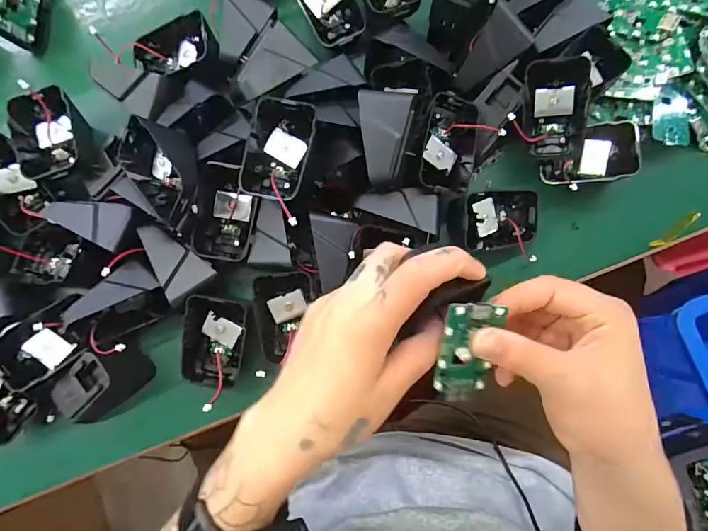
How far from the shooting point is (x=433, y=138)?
1.019 feet

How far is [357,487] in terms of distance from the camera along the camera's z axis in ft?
1.19

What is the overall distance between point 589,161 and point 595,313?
0.548 ft

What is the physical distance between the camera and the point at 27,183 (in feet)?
1.14

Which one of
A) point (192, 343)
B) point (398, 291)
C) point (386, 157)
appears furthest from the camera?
point (192, 343)

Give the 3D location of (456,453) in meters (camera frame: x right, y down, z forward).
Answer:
(0.099, 0.180, 0.390)

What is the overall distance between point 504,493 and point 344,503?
145mm

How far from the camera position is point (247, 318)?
0.30 metres

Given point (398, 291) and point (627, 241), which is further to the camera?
point (627, 241)

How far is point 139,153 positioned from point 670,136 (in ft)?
1.34

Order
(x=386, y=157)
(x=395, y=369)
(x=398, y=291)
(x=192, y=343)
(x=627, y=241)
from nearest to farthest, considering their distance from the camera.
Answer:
1. (x=398, y=291)
2. (x=395, y=369)
3. (x=386, y=157)
4. (x=192, y=343)
5. (x=627, y=241)

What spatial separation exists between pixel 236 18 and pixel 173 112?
0.09 meters

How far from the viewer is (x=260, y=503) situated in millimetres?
229

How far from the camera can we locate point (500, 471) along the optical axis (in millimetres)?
387

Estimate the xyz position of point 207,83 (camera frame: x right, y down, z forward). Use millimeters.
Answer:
(-112, -140, 329)

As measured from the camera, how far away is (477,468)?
38.1 centimetres

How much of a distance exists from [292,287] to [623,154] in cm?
27.0

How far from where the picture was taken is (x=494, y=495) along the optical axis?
362 millimetres

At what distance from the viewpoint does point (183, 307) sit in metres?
0.31

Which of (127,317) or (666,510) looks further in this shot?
(127,317)

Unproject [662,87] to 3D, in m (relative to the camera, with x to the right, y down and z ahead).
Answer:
(0.250, -0.144, 0.319)

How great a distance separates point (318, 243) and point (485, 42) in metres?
0.19

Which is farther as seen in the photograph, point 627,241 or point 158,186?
point 627,241
